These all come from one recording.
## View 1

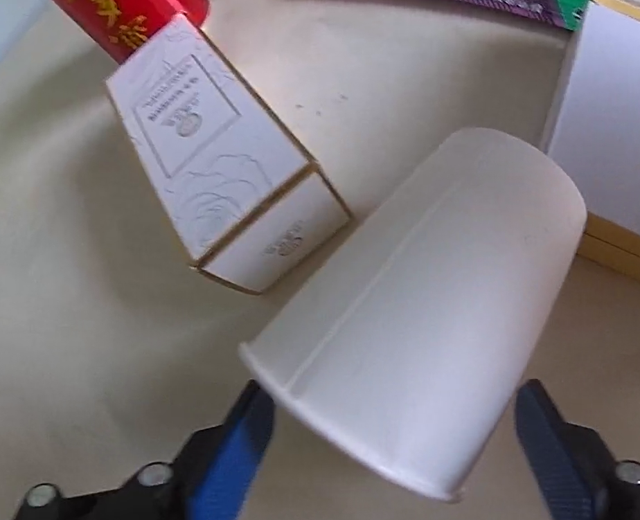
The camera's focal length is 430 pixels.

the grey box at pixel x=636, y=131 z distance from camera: 101 mm
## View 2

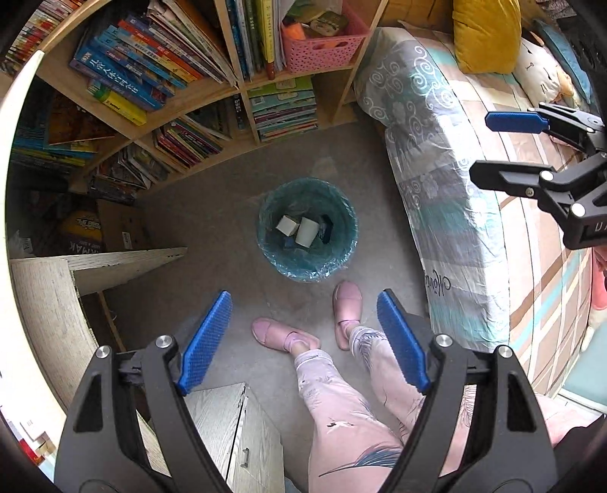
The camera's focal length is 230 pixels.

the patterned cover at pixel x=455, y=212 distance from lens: 482 mm
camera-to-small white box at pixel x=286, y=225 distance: 687 mm
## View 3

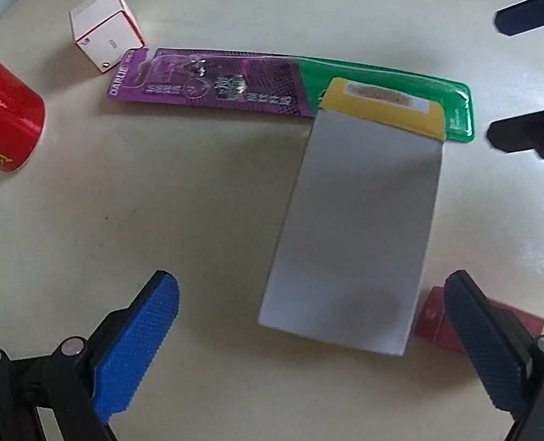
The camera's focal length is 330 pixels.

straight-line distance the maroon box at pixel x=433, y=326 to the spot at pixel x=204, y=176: 138 mm
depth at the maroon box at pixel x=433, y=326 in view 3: 131 mm
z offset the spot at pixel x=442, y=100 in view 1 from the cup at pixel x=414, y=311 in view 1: 74 mm
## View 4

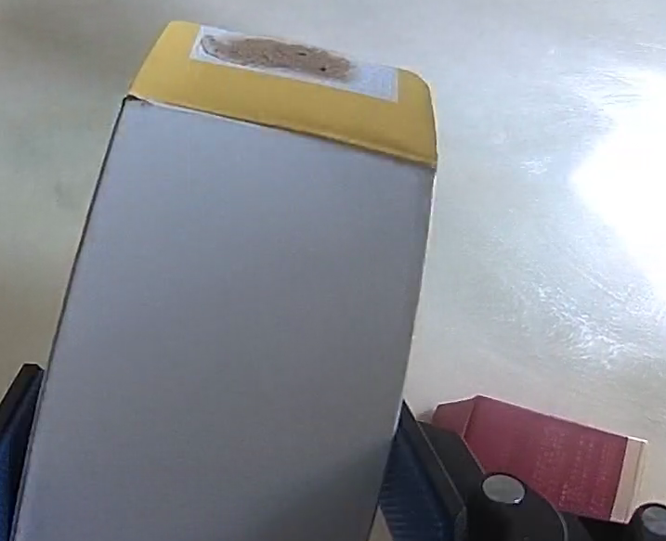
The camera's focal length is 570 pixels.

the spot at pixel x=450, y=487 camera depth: 82 mm
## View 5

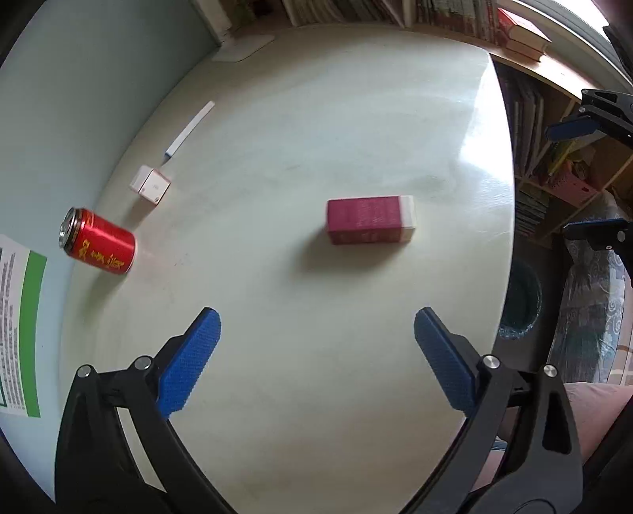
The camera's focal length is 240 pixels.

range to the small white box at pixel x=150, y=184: 262 mm
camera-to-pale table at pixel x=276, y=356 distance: 185 mm
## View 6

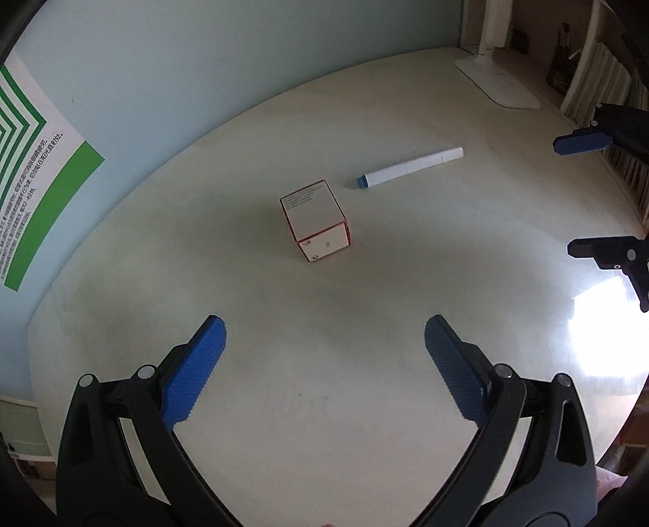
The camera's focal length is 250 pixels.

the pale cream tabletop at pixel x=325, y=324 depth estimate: 179 mm
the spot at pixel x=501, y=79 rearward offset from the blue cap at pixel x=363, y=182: 39 mm
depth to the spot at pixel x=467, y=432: 127 mm
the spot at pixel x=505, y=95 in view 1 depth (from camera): 152 mm
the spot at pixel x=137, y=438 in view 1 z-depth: 164 mm
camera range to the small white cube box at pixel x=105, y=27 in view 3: 170 mm
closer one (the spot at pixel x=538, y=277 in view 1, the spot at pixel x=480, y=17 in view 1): the spot at pixel x=538, y=277 in view 1
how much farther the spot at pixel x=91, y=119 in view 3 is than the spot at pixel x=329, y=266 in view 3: 70 mm
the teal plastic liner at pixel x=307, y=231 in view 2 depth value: 747 mm
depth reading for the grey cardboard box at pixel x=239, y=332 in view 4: 92 mm
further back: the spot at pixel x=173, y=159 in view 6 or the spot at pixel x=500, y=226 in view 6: the spot at pixel x=173, y=159 in view 6
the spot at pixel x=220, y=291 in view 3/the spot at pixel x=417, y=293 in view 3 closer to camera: the spot at pixel x=417, y=293 in view 3
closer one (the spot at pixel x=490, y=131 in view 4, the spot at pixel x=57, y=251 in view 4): the spot at pixel x=57, y=251 in view 4
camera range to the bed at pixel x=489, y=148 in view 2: 390 mm
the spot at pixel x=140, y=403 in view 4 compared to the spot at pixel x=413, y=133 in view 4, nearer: the spot at pixel x=140, y=403 in view 4
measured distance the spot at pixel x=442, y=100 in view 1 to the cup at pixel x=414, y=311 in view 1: 109 mm
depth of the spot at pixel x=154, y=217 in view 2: 769 mm
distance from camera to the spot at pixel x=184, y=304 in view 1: 171 mm
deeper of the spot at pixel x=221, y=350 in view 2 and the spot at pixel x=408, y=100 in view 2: the spot at pixel x=221, y=350 in view 2
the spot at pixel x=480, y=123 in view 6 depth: 235 mm
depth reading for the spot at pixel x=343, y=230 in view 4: 99 mm
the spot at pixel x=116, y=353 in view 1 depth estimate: 176 mm
